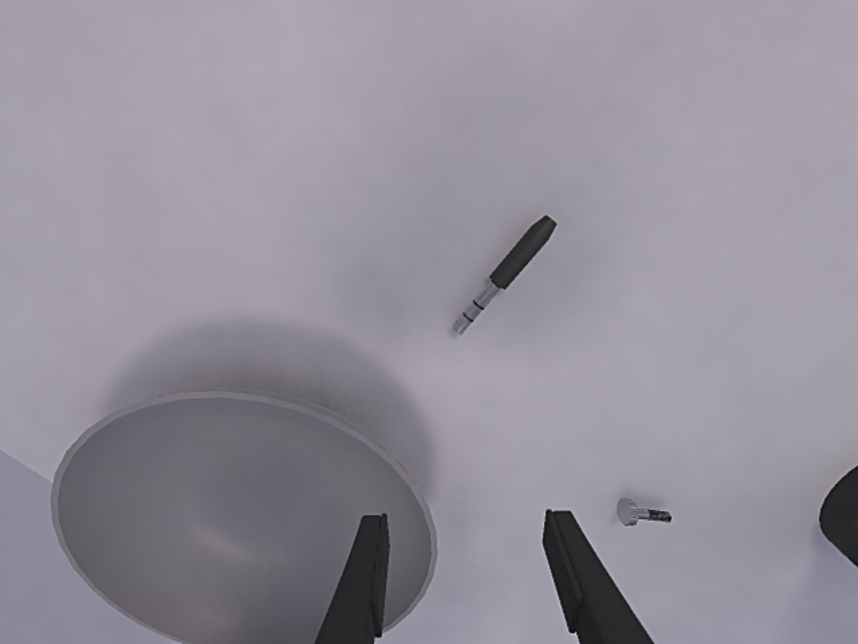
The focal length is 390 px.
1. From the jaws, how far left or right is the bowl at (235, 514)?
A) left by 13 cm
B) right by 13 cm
A
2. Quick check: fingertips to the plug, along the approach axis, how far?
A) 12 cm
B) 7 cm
B
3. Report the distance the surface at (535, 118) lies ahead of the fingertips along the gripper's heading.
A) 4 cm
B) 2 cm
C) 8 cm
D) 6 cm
C
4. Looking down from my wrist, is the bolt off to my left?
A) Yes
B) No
B
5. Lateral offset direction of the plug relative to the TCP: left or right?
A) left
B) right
B
